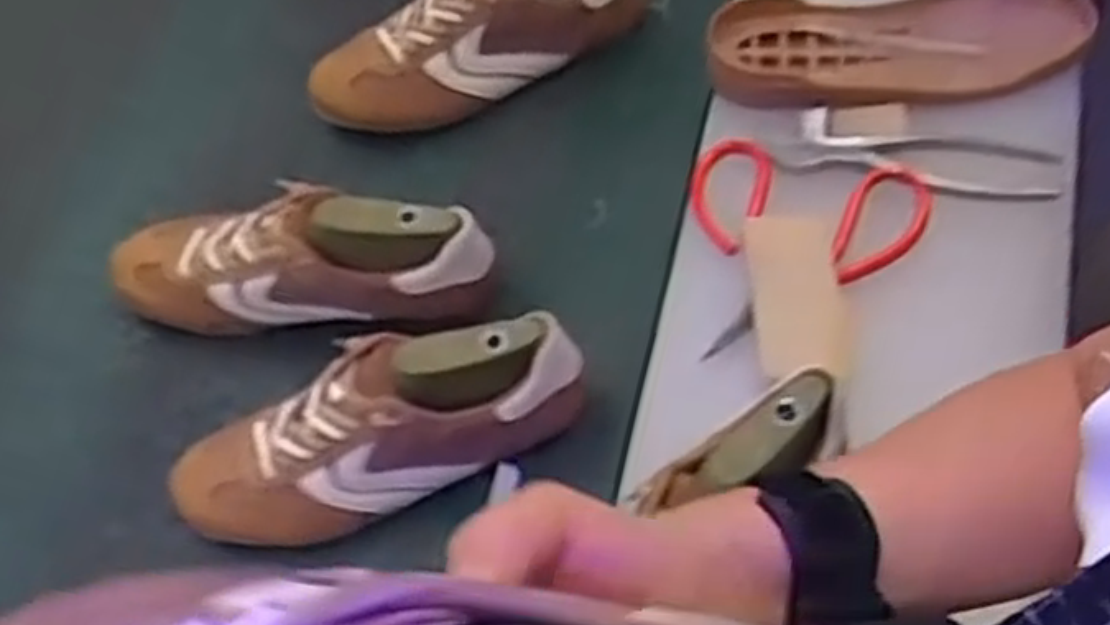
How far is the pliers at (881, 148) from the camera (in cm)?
77.5
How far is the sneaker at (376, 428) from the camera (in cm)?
75.5
